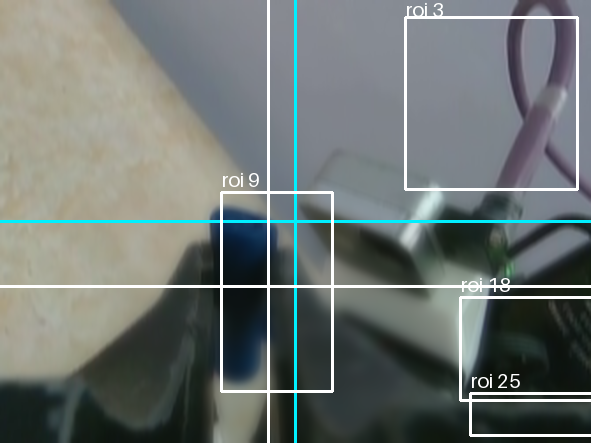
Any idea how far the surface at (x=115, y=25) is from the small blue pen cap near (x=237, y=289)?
They're about 703 millimeters apart.
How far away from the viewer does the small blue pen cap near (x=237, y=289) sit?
Estimated at 145 millimeters.
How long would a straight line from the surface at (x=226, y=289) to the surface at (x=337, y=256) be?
103 millimeters or so.
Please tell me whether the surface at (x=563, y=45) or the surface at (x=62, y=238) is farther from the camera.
The surface at (x=62, y=238) is the farther one.
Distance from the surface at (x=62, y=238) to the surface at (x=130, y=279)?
Around 67 millimeters.
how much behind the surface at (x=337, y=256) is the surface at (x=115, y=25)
The surface at (x=115, y=25) sits 532 millimeters further back.
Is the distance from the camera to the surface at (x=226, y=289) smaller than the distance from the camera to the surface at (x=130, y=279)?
yes
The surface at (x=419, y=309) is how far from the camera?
About 230 millimeters from the camera.
